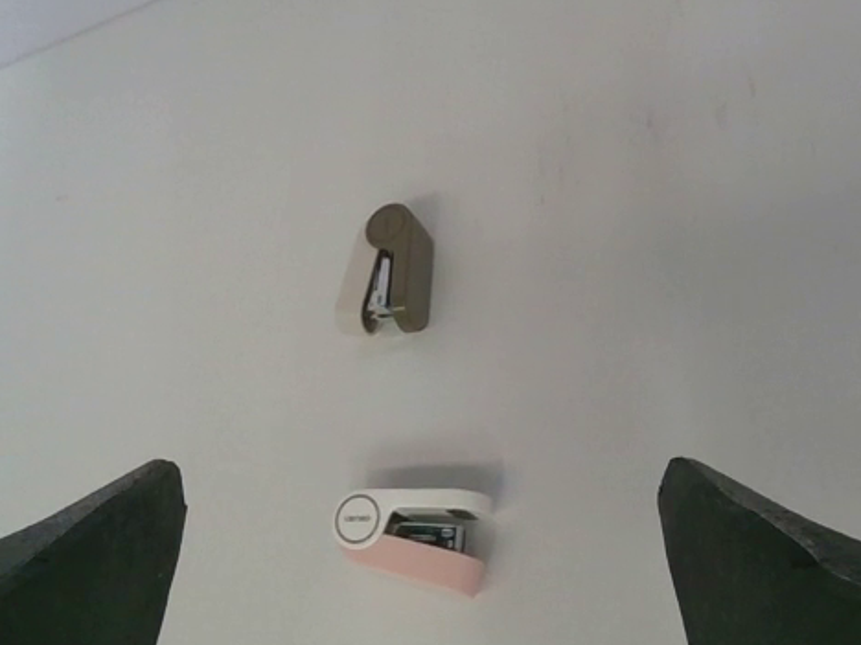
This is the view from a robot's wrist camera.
Would you mind estimating how wide the tiny dark grey metal stapler located at [387, 282] is? Measure in cm.
Just about 4.0 cm.

What's the overall length of the tiny dark grey metal stapler located at [387, 282]? Measure in cm.
6.2 cm, roughly.

distance camera the tiny dark grey metal stapler located at [387, 282]
Measure in cm.
It's 37.8 cm away.

